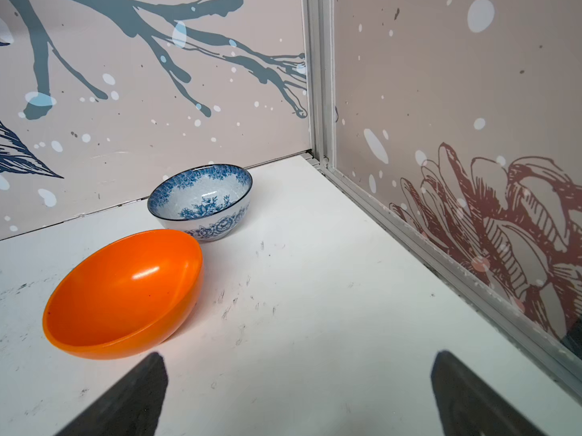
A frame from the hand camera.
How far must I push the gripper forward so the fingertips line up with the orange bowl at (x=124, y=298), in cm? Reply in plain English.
The forward offset of the orange bowl at (x=124, y=298) from the gripper's fingertips along the gripper's axis is 12 centimeters.
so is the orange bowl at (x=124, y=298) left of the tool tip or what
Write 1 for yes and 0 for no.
1
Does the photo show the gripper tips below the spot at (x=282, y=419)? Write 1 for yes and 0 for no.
0.
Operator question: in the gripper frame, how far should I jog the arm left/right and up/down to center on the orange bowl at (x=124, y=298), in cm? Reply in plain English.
To center the orange bowl at (x=124, y=298) on the tool axis, the gripper moves 16 centimeters to the left and 8 centimeters down.
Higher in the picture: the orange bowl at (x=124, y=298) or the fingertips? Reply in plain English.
In the picture, the orange bowl at (x=124, y=298) appears higher than the fingertips.
